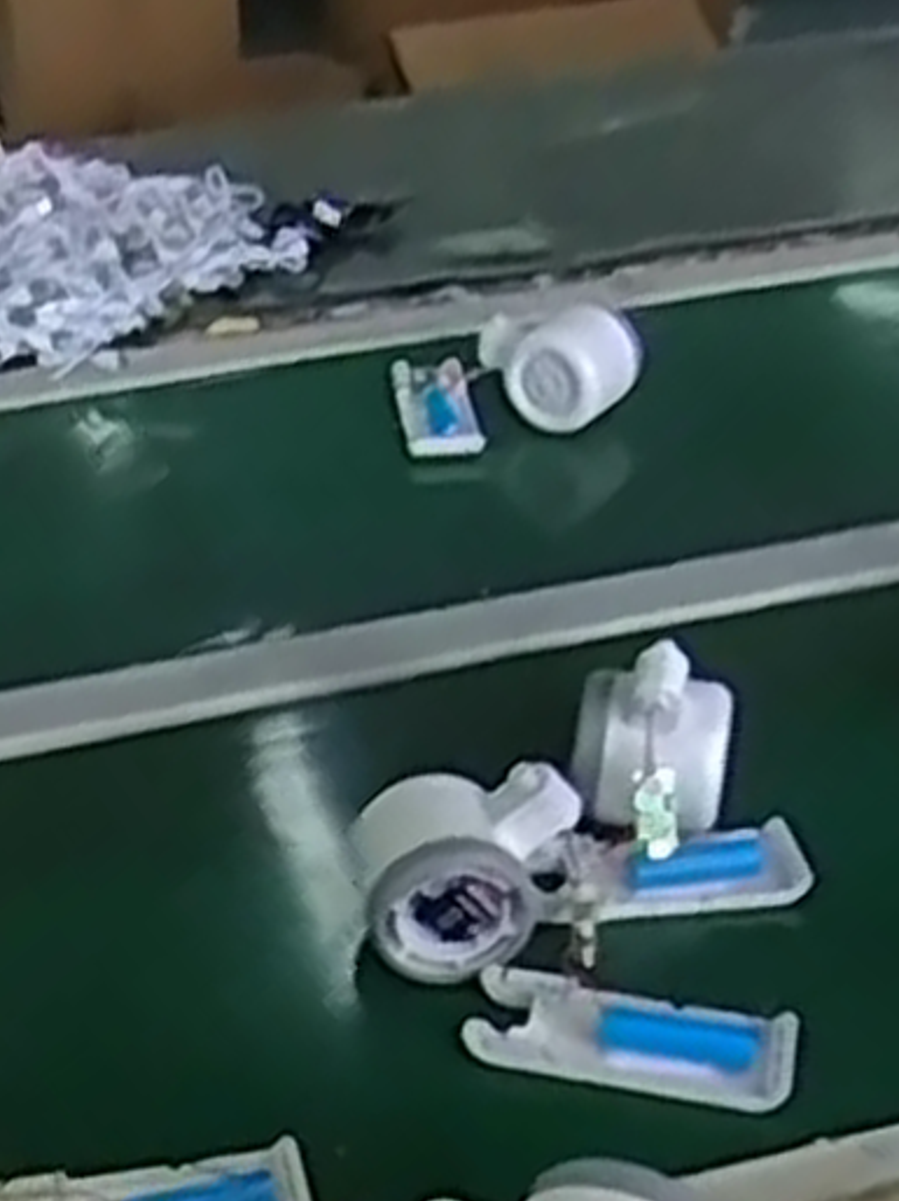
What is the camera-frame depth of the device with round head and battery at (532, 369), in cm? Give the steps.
Edge pixels: (395, 405), (642, 352)
Actual size parallel to the image plane ≈ 13.9 cm
Size in pixels = √((642 − 395)² + (405 − 352)²) = 253 px
Focal length ≈ 1850 px
Depth = focal length × actual size / size in pixels = 1850 × 13.9 / 253 = 101.6 cm
